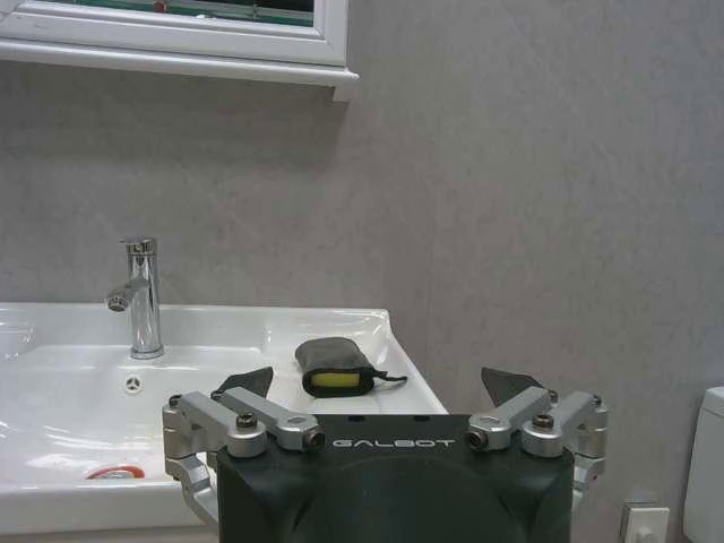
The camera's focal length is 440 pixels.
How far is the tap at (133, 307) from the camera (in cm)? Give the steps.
Real size ≈ 19.3 cm
Endpoints: (129, 239), (136, 358)
Size in the image = √((136 - 129)² + (358 - 239)²) = 119 px
Distance = focal length · real size / size in the image = 440 · 19.3 / 119 = 71.4 cm
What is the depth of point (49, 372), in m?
0.654
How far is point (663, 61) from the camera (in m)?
0.824
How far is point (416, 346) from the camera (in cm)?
84.6
